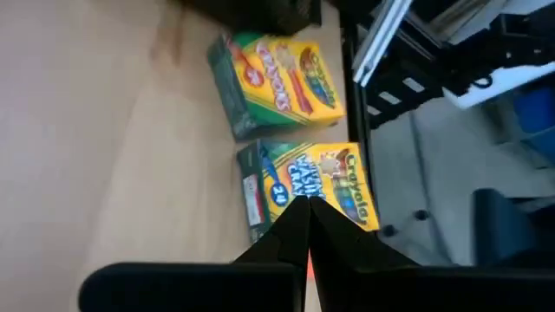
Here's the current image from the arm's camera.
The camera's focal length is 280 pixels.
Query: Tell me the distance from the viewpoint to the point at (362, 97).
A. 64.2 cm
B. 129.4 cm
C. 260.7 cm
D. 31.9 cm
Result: D. 31.9 cm
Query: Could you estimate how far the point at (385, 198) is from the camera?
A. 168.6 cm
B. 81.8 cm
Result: A. 168.6 cm
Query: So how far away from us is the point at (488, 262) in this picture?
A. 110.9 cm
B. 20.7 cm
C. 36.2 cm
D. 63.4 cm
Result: A. 110.9 cm
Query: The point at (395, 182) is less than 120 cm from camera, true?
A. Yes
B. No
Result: B. No
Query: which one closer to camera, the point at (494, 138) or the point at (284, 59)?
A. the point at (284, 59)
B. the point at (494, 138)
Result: A. the point at (284, 59)
